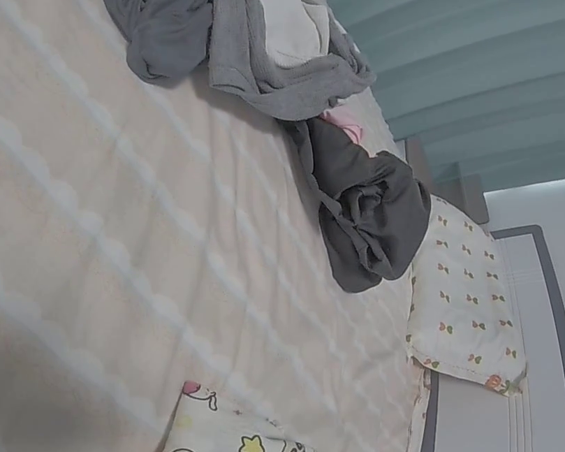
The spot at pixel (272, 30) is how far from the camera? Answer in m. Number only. 0.443
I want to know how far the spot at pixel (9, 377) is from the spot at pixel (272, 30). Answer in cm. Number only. 45.1
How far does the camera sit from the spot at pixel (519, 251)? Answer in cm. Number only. 127.0
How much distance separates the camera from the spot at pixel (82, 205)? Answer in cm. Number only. 24.0
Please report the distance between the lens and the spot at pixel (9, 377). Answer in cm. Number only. 16.0
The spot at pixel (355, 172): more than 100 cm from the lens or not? no
